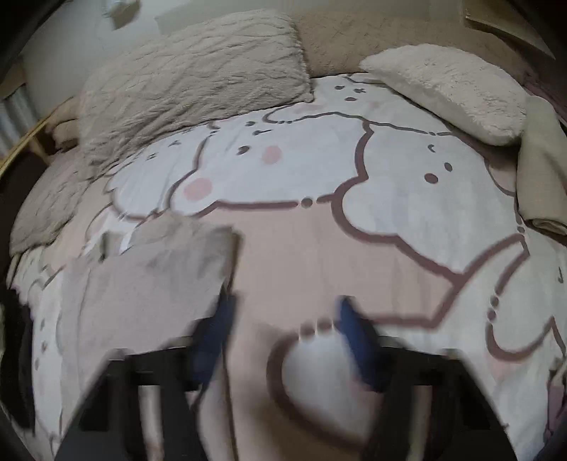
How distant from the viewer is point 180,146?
0.363 meters

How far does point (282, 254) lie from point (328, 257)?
0.040 meters

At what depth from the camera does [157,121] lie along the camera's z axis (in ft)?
1.311

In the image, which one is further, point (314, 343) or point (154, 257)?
point (154, 257)

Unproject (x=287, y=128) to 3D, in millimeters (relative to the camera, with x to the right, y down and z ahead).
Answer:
(4, -188, 324)

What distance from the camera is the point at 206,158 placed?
311mm

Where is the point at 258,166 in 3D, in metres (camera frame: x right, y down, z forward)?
(-0.035, -0.099, 0.272)

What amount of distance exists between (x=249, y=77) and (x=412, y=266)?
0.470 m

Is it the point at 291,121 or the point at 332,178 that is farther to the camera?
the point at 291,121

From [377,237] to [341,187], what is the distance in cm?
7.2

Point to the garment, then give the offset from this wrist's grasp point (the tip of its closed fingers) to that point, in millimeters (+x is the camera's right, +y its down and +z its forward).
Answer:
[142, 284], offset (-156, 8, 68)

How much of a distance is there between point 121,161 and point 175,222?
40.0cm

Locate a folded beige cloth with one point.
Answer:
(539, 170)

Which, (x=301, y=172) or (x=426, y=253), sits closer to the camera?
(x=426, y=253)

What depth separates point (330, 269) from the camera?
175mm

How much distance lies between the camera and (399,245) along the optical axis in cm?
17.4

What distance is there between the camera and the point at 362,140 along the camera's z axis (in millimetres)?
272

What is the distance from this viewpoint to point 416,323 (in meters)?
0.134

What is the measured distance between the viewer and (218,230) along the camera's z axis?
0.220 m
